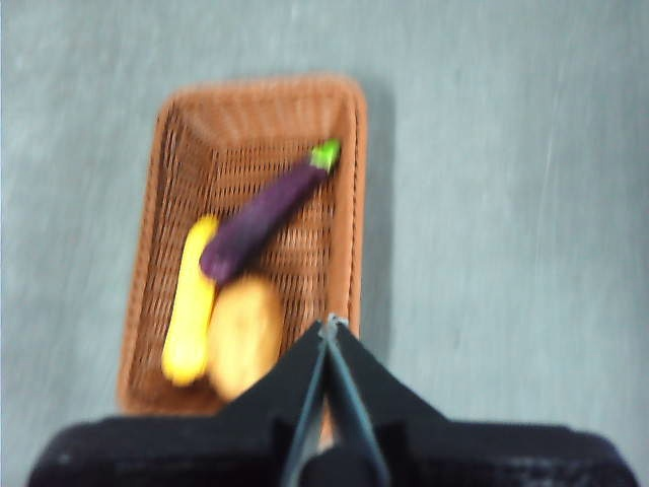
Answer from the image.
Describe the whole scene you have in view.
A brown woven basket sits on a plain grey surface, holding a purple eggplant with a green end, a long yellow item and a rounded tan item that looks like a potato. My dark gripper reaches in from the bottom of the view, over the lower end of the basket. The rest of the surface, to the right, is empty.
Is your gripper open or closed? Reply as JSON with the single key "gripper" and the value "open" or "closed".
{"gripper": "closed"}
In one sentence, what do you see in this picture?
I see a brown woven basket of produce-like items on a grey surface, with my dark gripper in front of it.
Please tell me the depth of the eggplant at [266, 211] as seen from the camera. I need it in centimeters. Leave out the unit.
38.4
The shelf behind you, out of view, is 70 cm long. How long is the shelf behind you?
70 cm
